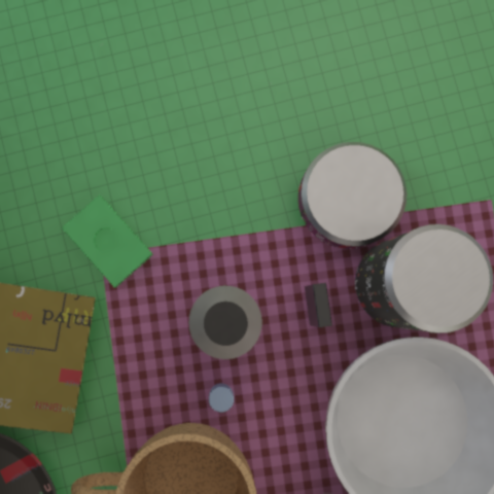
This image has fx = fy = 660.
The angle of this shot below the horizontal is 84°.
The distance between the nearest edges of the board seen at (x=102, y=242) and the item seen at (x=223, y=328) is 2.2 inches.
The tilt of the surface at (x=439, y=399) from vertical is 90°.
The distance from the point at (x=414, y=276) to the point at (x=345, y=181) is 4.5 inches.
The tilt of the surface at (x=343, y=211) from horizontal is 0°.
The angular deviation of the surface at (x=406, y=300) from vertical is 89°.
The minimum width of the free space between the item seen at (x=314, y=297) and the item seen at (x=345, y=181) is 1.4 inches.
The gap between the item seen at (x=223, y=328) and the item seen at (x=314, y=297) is 1.7 inches.
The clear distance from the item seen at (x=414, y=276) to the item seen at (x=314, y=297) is 1.2 inches.
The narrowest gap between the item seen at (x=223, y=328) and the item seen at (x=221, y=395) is 1.0 inches.
